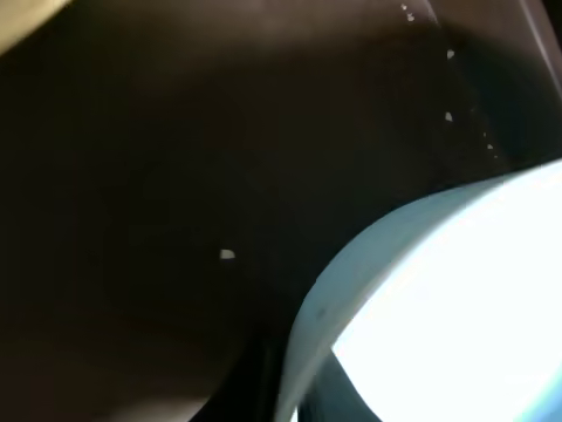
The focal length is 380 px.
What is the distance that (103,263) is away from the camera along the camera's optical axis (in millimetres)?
83

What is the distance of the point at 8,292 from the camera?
0.258ft

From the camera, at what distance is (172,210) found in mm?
85

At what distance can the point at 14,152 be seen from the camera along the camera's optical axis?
0.075 metres

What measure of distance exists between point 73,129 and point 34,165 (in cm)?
1.1

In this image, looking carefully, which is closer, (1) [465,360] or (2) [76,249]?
(2) [76,249]

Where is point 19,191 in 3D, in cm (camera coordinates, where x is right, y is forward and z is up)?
(-5.3, 7.6, 0.4)

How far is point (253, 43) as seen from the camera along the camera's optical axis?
3.31 inches

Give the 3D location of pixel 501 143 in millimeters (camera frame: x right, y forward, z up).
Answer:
(63, 107, 19)

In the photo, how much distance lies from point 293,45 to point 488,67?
56 mm

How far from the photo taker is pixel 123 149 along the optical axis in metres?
0.080

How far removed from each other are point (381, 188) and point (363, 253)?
19mm

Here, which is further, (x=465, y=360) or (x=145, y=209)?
(x=465, y=360)

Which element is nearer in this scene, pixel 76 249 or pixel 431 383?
pixel 76 249

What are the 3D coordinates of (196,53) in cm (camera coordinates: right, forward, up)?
(-1.8, 8.1, 3.4)

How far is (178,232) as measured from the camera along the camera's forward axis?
0.087 metres

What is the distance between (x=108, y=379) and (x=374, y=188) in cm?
7.9

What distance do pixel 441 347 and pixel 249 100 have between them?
3.20 inches

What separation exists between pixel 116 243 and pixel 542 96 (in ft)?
0.398

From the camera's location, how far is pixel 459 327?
10.2 cm

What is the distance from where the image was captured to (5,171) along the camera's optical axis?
0.075 metres
